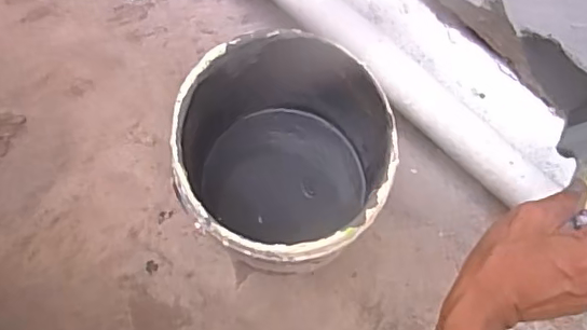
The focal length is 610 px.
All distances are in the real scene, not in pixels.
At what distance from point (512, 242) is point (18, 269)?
0.461 m

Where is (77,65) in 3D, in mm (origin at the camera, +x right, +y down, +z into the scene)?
(-240, -111, 671)

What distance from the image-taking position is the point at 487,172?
1.850 feet

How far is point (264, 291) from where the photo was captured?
596mm

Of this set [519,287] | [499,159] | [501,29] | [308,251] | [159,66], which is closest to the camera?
[519,287]

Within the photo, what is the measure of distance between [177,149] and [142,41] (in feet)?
0.909

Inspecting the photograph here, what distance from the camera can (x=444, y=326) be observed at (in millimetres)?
392

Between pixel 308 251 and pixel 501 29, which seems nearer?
pixel 308 251

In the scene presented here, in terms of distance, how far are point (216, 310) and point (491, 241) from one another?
0.294 metres

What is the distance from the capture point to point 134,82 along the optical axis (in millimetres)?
670

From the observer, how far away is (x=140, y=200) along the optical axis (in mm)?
623

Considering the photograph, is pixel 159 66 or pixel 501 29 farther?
pixel 159 66

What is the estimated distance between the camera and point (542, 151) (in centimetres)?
65.0

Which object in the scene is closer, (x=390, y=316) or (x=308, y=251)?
(x=308, y=251)

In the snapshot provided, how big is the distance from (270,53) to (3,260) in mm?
340

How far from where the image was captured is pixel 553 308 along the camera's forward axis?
393mm

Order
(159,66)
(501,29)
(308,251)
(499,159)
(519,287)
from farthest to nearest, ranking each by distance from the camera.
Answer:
(159,66)
(501,29)
(499,159)
(308,251)
(519,287)

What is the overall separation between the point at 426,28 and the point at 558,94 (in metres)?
0.163

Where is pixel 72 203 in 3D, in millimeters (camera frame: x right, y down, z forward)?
(-227, 39, 622)

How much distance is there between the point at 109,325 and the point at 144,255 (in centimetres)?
7.4

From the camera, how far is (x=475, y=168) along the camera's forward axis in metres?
0.569

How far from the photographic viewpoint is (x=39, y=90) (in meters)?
0.659

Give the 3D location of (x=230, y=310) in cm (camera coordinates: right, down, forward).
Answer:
(-6.1, 14.1, 58.9)
